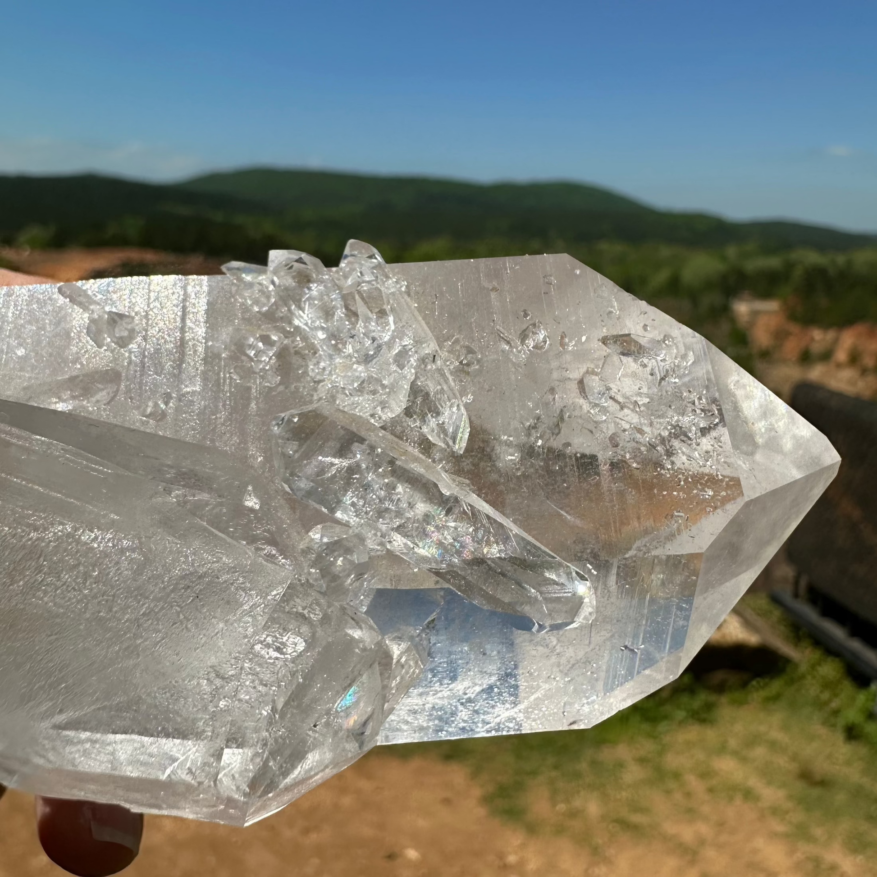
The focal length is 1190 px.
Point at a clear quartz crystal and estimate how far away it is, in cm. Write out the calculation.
Location: (426, 517)
Opposite edges: (274, 424), (589, 619)
Size in pixels = sqrt((589 - 274)**2 + (619 - 424)**2) = 370 px
Physical size ~ 5.1 cm
Depth = focal length * physical size / size in pixels = 1190 * 5.1 / 370 = 16.4 cm
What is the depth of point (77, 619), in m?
0.159
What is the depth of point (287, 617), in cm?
15.9
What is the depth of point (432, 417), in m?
0.170
